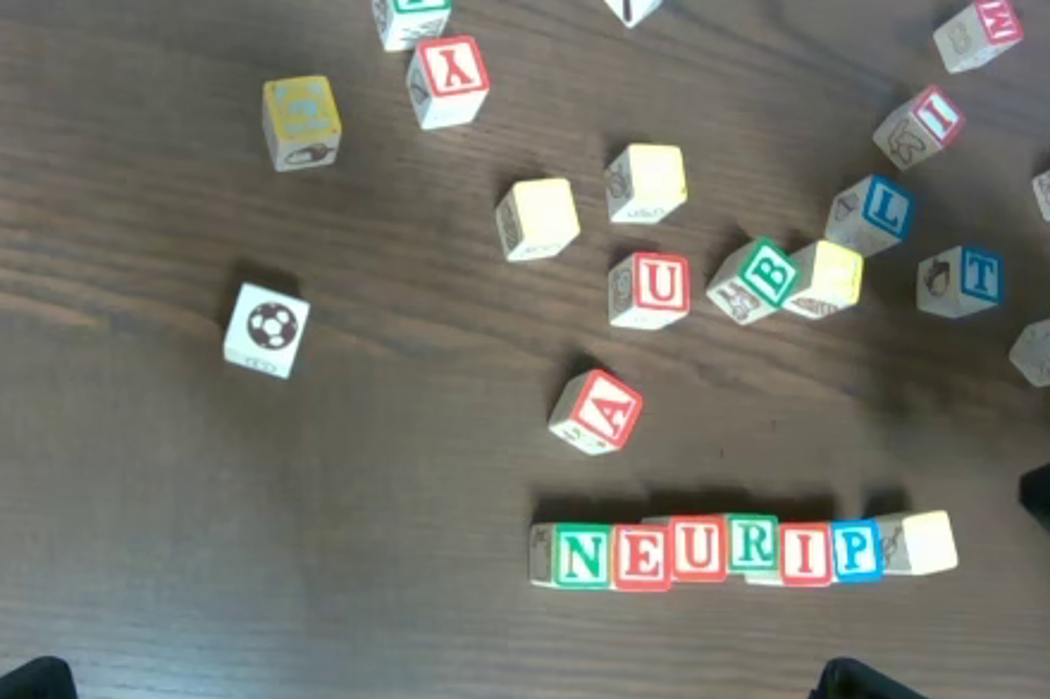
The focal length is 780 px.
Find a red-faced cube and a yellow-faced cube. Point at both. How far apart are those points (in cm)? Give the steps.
Red-faced cube: at (652, 275), depth ≈ 38.8 cm
Yellow-faced cube: at (535, 213), depth ≈ 37.5 cm
Difference in the image plane ≈ 6.6 cm
Depth difference = 38.8 - 37.5 = 1.3 cm
Total distance = √(difference in the image plane² + depth difference²) = √(6.6² + 1.3²) = 6.7 cm
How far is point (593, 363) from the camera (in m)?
0.405
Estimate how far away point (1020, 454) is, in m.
0.468
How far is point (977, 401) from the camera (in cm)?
46.5
